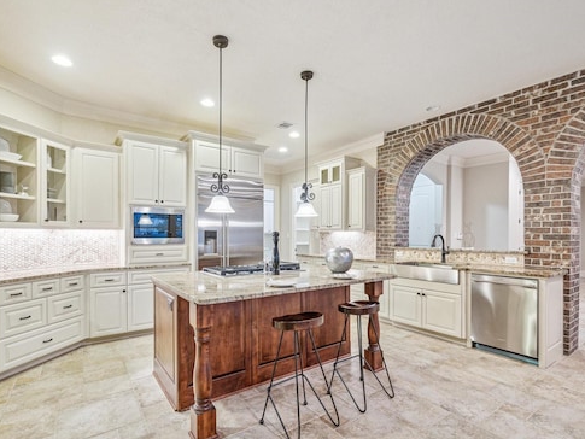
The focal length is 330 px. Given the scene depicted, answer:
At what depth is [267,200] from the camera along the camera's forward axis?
25.1ft

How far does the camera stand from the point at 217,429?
6.91 ft

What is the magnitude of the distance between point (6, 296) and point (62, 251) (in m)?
1.18

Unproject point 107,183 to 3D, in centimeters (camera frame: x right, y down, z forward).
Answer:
(-228, -43, 402)

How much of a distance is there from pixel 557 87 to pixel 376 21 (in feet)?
7.34

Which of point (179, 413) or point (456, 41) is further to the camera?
point (456, 41)

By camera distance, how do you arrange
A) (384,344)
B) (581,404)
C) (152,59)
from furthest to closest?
(384,344), (152,59), (581,404)

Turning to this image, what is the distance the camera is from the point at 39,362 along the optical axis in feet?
10.1

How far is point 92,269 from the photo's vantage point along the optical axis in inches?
143

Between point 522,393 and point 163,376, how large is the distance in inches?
116

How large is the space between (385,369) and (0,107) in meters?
4.48

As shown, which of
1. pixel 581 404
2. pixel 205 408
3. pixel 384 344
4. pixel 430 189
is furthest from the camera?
pixel 430 189

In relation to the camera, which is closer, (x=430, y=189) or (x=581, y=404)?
(x=581, y=404)

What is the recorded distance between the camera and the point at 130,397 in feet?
8.21

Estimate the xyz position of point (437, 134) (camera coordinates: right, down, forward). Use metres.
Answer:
(1.94, -1.14, 4.54)

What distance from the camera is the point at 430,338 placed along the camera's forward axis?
13.3ft

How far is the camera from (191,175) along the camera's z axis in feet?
14.5

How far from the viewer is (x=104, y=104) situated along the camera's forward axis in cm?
405

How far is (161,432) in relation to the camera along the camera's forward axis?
2067 millimetres

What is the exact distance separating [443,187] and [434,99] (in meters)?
3.53

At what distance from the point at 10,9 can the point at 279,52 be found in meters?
1.99

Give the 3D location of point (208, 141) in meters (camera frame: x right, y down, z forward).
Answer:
(-1.15, -1.05, 4.47)

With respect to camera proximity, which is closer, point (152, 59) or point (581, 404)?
point (581, 404)
